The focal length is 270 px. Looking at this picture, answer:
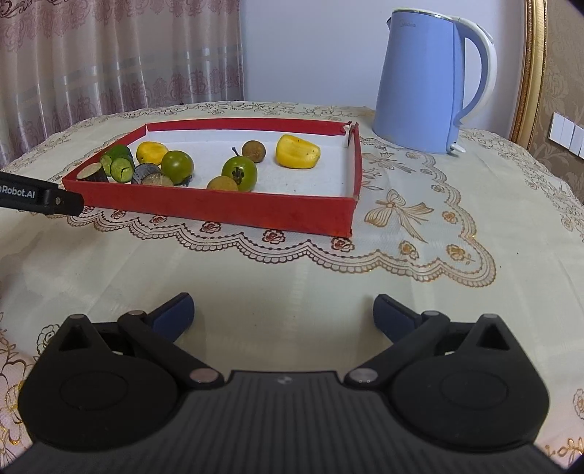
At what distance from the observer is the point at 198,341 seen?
0.134m

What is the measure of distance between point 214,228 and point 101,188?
127 millimetres

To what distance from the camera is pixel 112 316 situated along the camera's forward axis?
141 millimetres

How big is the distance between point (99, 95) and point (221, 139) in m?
0.820

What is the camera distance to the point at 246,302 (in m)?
0.158

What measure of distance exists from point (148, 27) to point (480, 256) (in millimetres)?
1222

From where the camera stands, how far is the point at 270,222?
206mm

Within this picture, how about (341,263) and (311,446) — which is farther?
(341,263)

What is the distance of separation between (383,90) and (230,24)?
1122 millimetres

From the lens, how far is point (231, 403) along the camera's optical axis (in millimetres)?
47

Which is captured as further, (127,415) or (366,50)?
(366,50)

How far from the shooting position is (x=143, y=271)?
0.174 meters

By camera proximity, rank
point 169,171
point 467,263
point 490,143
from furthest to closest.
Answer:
point 490,143 → point 169,171 → point 467,263

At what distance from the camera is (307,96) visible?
1.144 metres

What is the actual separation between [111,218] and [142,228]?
0.159 ft

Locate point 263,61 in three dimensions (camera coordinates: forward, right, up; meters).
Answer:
(1.134, -0.104, 0.834)

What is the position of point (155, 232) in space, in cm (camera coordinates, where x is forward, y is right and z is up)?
(20.8, -10.7, 0.0)

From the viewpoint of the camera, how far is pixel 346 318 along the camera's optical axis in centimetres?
14.8

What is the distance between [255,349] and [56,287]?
165 millimetres

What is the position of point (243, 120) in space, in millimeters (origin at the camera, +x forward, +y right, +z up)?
(347, -56, 153)

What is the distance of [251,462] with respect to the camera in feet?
0.108

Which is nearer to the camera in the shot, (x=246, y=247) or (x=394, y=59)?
(x=246, y=247)

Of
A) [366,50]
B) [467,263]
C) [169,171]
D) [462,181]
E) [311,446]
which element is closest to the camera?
[311,446]
